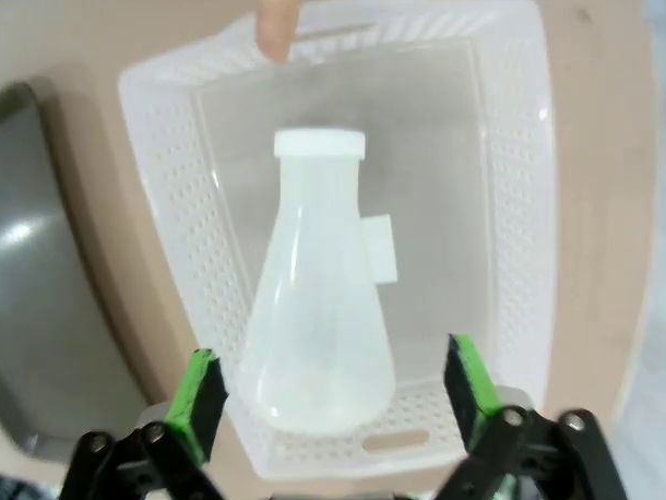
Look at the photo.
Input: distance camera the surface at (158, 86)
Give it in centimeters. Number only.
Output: 19.1
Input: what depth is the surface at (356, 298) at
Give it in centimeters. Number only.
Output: 22.7
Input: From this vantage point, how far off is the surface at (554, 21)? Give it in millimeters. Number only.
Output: 216
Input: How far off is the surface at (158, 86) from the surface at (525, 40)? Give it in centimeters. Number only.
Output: 19.5
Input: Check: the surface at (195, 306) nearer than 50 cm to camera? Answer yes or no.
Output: yes
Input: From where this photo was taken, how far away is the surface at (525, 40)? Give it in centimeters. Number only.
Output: 16.4
